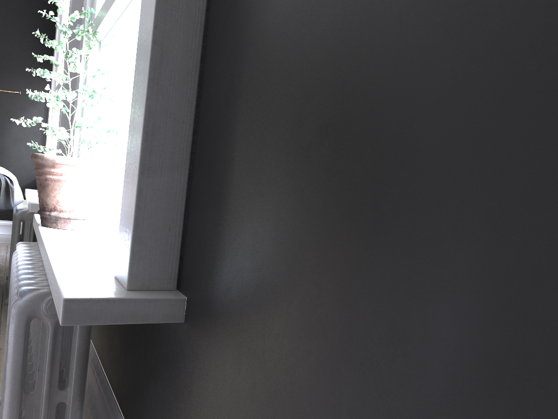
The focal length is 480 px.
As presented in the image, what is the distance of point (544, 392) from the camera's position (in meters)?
0.42

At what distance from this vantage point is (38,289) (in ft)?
5.08

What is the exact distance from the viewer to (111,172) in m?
2.82

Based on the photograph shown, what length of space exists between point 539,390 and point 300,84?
587 mm

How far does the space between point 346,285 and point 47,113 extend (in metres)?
7.45

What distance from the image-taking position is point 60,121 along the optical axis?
3641 millimetres

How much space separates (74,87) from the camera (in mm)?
3661

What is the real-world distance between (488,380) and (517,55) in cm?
32

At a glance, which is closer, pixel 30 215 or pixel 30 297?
pixel 30 297

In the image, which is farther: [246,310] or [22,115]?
[22,115]

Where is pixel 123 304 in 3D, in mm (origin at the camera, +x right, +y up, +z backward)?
(-379, -209, -1182)

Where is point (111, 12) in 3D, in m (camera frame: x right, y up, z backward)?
(-0.73, 0.90, -2.10)

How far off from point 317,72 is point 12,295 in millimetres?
1420

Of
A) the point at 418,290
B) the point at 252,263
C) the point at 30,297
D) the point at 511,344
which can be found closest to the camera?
the point at 511,344

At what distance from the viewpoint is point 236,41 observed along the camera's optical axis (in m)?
1.09

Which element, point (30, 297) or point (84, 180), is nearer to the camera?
point (30, 297)

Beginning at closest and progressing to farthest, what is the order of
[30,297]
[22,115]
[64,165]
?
[30,297], [64,165], [22,115]

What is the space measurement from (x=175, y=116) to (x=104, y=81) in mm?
1635

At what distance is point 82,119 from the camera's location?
2259 millimetres

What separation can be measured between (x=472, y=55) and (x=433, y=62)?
0.05 m

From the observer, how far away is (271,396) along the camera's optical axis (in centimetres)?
83

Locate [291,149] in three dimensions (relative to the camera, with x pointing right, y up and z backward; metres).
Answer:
(0.02, 0.12, -0.84)

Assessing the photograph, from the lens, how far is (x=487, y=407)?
1.53 feet
